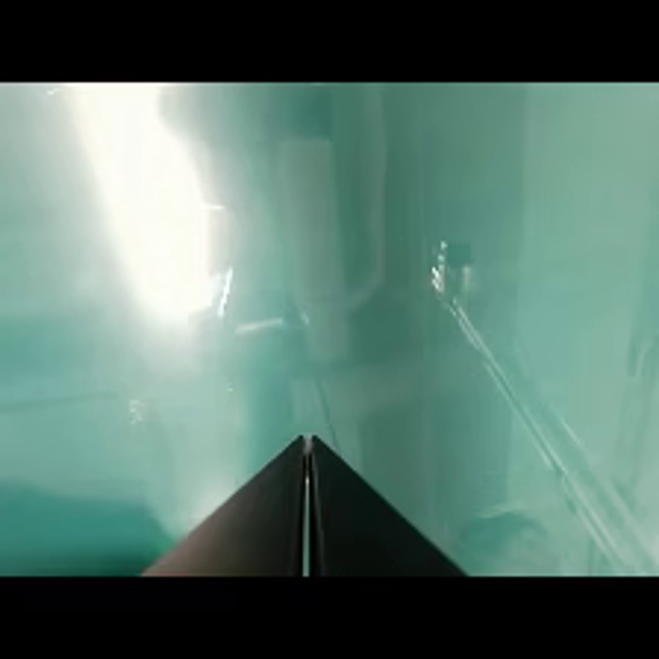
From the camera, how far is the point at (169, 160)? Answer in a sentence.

The range from the camera to the point at (169, 160) is 12.3 inches.

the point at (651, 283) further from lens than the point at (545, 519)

No

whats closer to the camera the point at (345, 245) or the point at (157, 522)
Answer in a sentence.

Measured from the camera, the closer of the point at (345, 245) and the point at (157, 522) is the point at (345, 245).

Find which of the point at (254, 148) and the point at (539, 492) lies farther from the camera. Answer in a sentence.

From the camera's viewpoint, the farther of the point at (254, 148) and the point at (539, 492) is the point at (539, 492).

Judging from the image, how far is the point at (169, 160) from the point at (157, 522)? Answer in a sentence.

The actual distance between the point at (169, 160) and the point at (157, 522) is close to 8.3 inches.

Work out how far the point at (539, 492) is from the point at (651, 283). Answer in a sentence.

The 3D distance between the point at (539, 492) and the point at (651, 283) comes to 5.5 inches.

